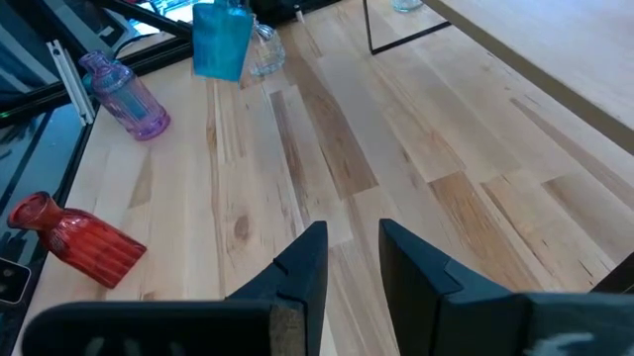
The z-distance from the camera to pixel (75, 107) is 62.2 centimeters.
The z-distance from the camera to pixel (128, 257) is 34.4 centimeters.
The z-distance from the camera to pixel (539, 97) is 36.0 centimeters.
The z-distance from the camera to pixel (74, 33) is 57.7 centimeters.
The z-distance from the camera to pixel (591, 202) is 27.4 centimeters.
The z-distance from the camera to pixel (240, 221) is 35.3 centimeters.
